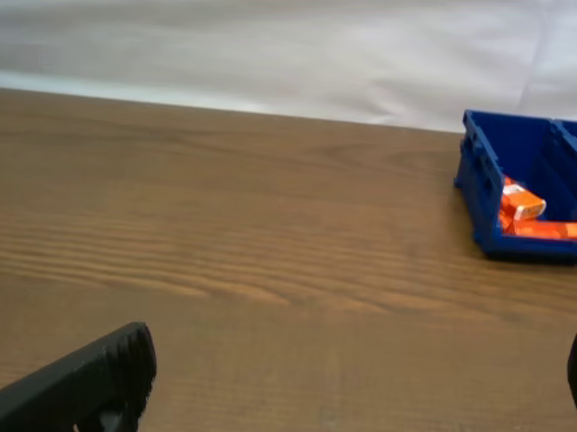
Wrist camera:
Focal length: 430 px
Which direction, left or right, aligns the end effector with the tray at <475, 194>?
right
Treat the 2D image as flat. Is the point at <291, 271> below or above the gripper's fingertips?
above
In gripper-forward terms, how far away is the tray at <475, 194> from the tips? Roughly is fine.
31 centimetres
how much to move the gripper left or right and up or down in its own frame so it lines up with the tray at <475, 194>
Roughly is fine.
right by 10 centimetres / down by 11 centimetres
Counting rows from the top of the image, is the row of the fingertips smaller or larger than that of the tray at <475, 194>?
larger
